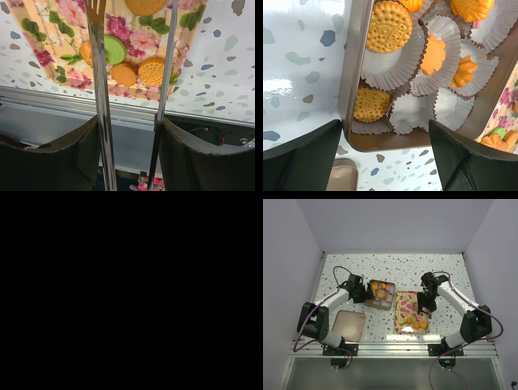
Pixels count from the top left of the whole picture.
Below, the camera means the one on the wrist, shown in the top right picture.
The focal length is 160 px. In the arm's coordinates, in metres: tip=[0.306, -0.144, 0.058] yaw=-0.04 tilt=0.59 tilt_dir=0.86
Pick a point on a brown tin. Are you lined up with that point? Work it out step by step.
Brown tin: at (353, 71)
Spot straight below the gripper: (376, 111)
Offset right in the image ≈ -0.026 m
Offset up in the image ≈ 0.054 m
Image right, in the arm's axes = (cos(yaw), sin(yaw)) = (cos(-0.04), sin(-0.04)) = (0.999, -0.040)
Image up, in the arm's axes = (-sin(yaw), cos(yaw)) = (0.040, 0.999)
Move = offset right * image right + offset up * image up = -0.026 * (0.999, -0.040) + 0.054 * (0.040, 0.999) = (-0.024, 0.055) m
Goal = tip + move = (0.306, -0.144) + (-0.024, 0.055) = (0.282, -0.089) m
Length of the move = sqrt((-0.024)^2 + 0.055^2) = 0.060 m
Lined up (within 0.02 m)? 0.060 >= 0.02, so no
